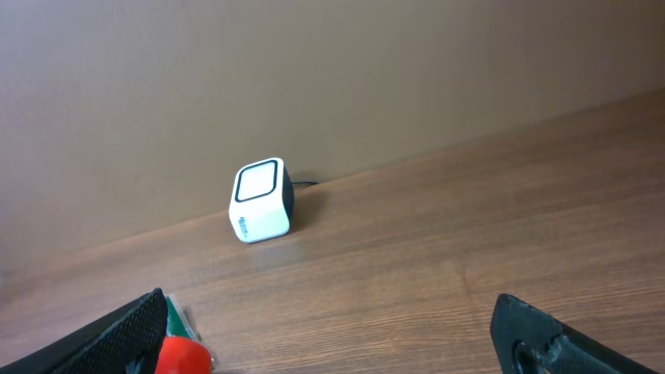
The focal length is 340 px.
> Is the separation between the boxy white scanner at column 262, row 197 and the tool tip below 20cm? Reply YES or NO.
NO
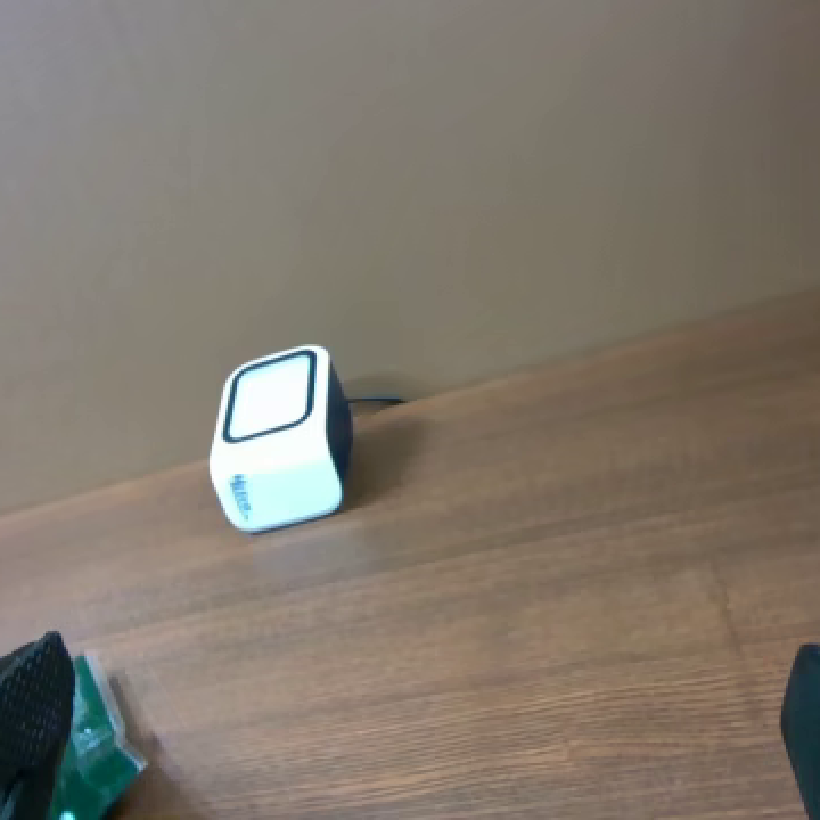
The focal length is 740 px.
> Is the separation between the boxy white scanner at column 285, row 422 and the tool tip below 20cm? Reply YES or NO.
NO
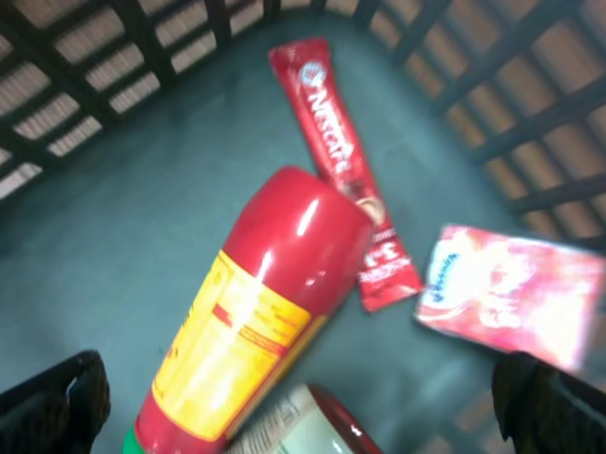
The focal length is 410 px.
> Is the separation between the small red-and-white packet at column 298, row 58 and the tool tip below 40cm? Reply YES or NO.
YES
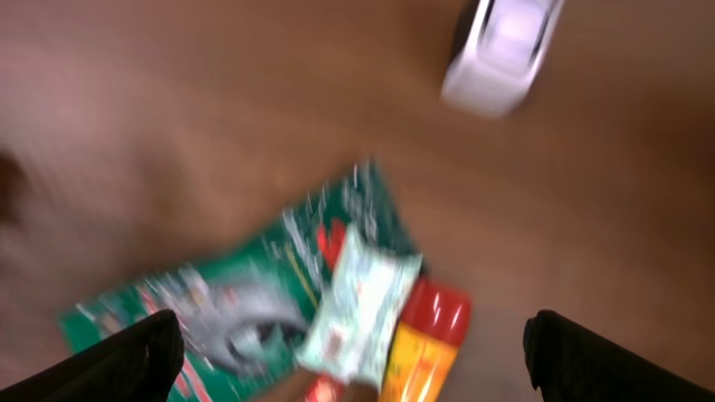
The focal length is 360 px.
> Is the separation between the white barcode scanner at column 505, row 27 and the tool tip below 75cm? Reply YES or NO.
YES
